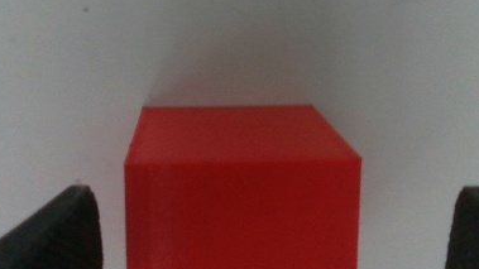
Q: Work out where to send the fingers, relative to themselves, to reach the red cube located at (x=242, y=201).
A: Seen from the gripper's frame, the fingertips reach the red cube located at (x=242, y=201) by moving 7 millimeters left, 5 millimeters up and 4 millimeters forward.
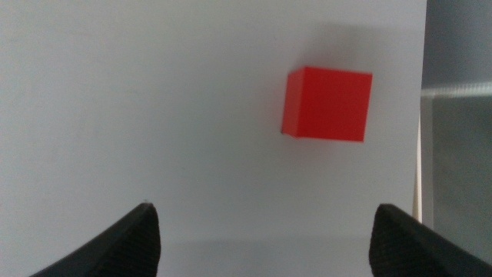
Q: Work out where to send the fingers, relative to themselves, to reach the red cube located at (x=326, y=104).
A: Seen from the gripper's frame, the fingertips reach the red cube located at (x=326, y=104) by moving 48 millimeters right, 9 millimeters up and 133 millimeters forward.
